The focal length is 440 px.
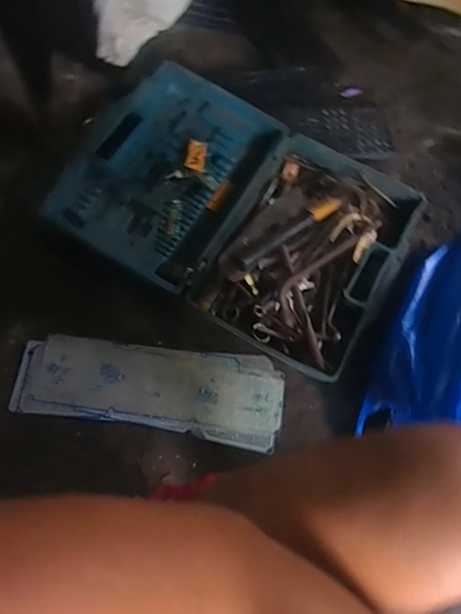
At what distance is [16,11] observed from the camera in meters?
0.996

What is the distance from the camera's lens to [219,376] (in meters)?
0.760

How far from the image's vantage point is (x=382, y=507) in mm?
276

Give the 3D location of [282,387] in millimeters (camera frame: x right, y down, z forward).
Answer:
(91, 139, 764)

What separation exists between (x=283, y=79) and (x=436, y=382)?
2.499 feet

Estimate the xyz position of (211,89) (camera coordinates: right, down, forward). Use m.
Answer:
(-0.039, -0.455, 0.919)

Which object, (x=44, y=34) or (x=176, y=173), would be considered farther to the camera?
(x=44, y=34)

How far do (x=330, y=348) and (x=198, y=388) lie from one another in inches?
9.50

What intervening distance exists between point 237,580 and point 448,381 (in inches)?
19.15

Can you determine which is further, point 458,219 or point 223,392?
point 458,219

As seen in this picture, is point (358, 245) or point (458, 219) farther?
point (458, 219)

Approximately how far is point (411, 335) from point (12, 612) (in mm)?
642

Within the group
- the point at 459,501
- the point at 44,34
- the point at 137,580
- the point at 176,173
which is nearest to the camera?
the point at 137,580

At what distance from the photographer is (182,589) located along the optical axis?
20.1cm

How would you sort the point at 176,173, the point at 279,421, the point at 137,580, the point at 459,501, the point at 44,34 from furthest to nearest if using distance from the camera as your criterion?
1. the point at 44,34
2. the point at 176,173
3. the point at 279,421
4. the point at 459,501
5. the point at 137,580

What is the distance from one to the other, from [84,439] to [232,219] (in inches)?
17.93

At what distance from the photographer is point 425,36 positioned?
1.101 metres

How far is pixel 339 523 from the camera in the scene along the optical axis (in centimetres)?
28.1

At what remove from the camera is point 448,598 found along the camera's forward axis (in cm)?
26.7

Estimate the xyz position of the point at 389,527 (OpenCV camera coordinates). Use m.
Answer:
(0.098, 0.136, 0.271)

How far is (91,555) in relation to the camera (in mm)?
180

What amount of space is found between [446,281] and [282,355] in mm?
302

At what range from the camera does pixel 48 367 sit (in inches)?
30.17
